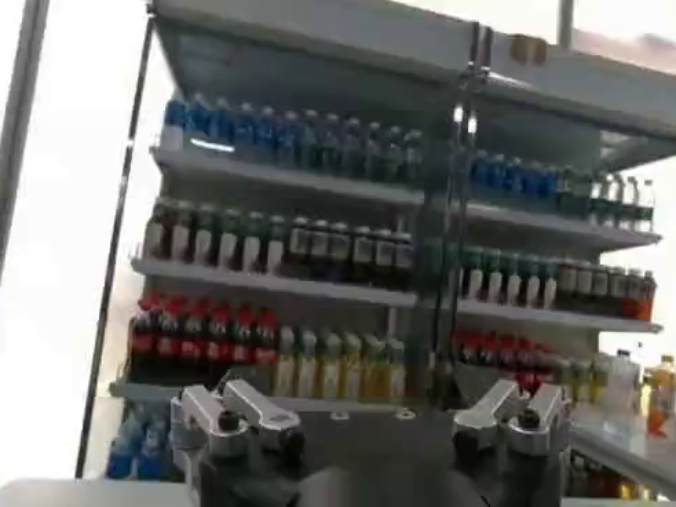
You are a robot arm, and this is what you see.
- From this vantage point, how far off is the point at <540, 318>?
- 1576 millimetres.
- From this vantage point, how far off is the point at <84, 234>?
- 1861 millimetres.
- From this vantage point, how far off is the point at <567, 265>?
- 1652 millimetres.
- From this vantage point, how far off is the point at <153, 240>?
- 1354 millimetres.
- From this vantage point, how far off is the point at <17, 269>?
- 1803 millimetres.
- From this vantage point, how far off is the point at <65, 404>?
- 1787 millimetres.
